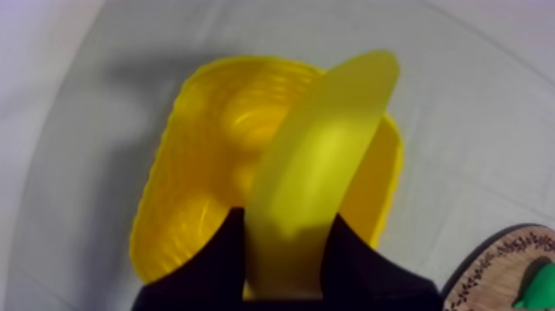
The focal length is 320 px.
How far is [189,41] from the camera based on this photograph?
378 mm

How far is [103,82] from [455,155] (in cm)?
47.5

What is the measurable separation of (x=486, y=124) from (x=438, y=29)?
151 millimetres

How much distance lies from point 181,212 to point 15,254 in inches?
12.48

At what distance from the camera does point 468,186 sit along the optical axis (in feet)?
1.208

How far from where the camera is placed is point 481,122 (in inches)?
14.86

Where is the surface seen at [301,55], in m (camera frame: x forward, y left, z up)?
(0.378, -0.031, 0.126)

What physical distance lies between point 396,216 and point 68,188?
422mm

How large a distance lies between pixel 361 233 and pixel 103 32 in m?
0.414

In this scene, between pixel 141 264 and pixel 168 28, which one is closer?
pixel 141 264

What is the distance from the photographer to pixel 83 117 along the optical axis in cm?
36.8

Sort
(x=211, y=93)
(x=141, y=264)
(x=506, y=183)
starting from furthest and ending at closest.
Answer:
(x=506, y=183), (x=211, y=93), (x=141, y=264)

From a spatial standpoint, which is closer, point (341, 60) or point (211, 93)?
point (211, 93)

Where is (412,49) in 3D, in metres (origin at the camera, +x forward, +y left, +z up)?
(0.385, -0.182, 0.146)

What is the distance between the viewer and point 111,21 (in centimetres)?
37.9

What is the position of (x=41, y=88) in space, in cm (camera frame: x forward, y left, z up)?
(35.5, 33.3, 9.9)

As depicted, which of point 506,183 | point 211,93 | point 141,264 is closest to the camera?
point 141,264

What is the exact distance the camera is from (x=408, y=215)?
36.4 cm

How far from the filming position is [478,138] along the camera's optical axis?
375 mm

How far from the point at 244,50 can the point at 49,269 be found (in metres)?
0.400

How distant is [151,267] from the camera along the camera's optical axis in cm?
24.6

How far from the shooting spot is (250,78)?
0.922 feet

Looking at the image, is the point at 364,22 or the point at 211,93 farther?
the point at 364,22
